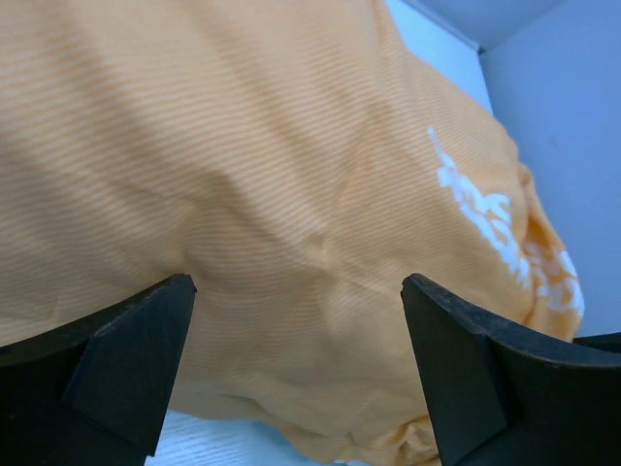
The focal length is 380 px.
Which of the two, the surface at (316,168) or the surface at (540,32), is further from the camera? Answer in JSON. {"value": "surface at (540,32)"}
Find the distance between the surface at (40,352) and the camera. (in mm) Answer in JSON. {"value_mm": 73}
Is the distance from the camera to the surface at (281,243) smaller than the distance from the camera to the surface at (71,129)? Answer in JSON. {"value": false}
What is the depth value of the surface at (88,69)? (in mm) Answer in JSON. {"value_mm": 99}
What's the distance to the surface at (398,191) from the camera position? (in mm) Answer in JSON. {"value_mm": 163}
